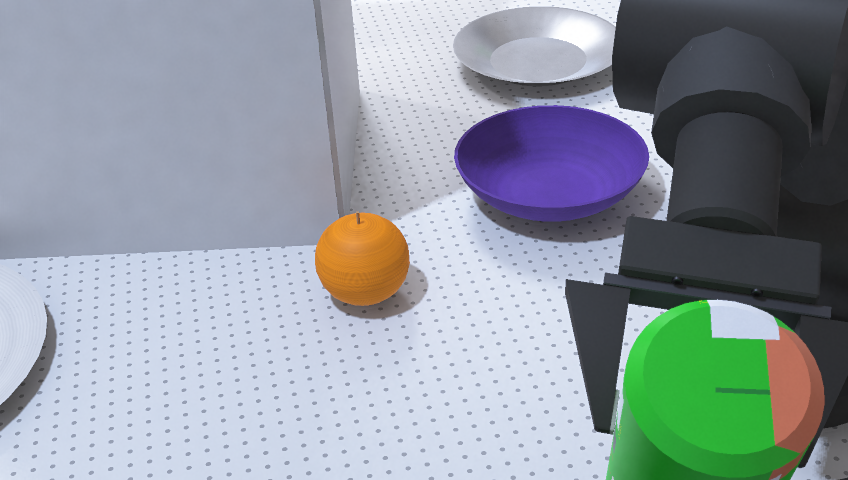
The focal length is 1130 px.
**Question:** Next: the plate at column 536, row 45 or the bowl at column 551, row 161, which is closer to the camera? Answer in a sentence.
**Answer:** Between the plate at column 536, row 45 and the bowl at column 551, row 161, the one that comes first in depth is the bowl.

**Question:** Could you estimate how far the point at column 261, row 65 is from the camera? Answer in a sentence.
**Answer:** From where the picture was taken, the point at column 261, row 65 is about 84.3 centimeters away.

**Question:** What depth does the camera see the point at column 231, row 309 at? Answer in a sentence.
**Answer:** The point at column 231, row 309 sits 87.8 centimeters from the camera.

